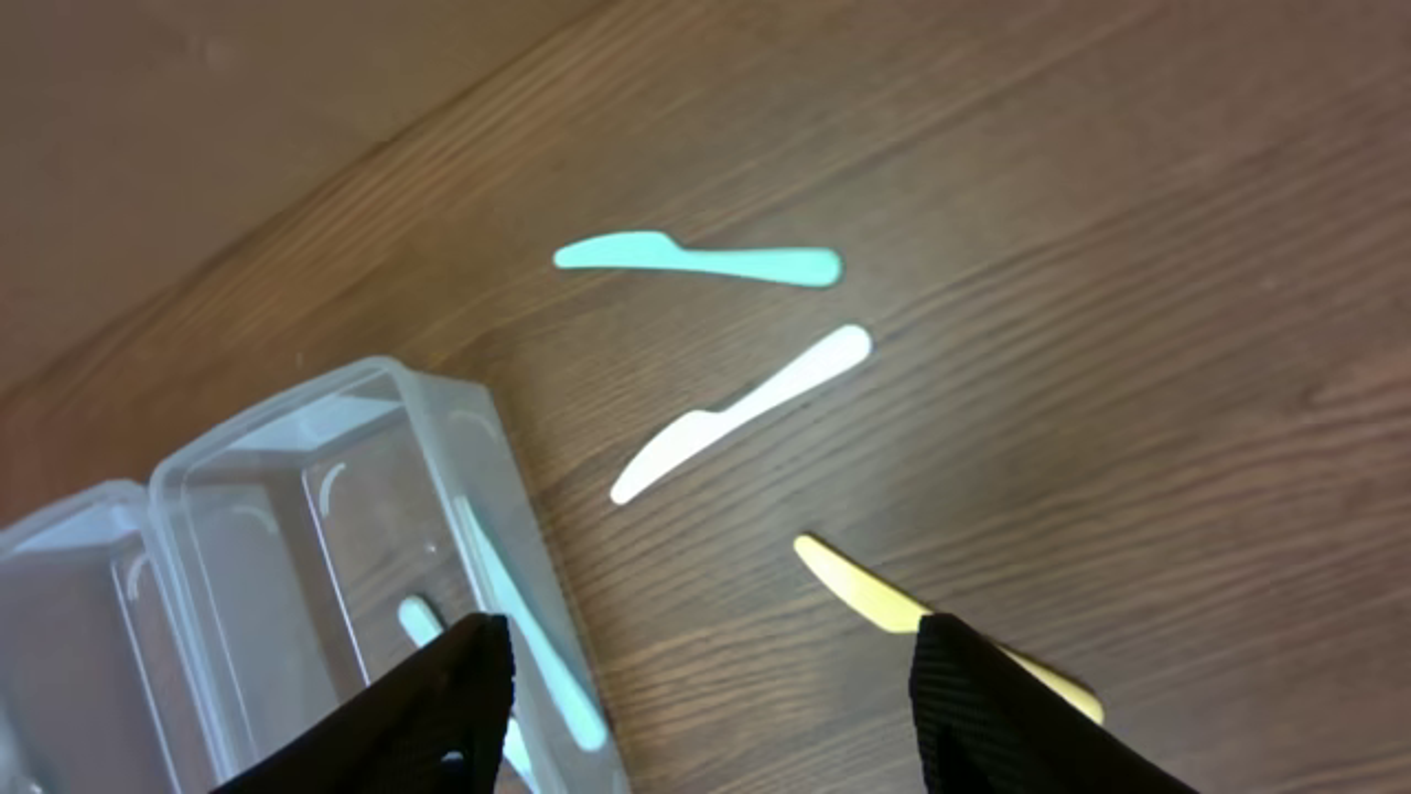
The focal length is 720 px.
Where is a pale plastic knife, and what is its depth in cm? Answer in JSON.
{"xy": [841, 351], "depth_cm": 39.9}
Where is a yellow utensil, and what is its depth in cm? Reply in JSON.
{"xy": [878, 603], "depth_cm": 39.0}
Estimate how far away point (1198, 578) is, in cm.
35.1
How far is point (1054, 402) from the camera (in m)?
0.370
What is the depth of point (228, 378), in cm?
52.1
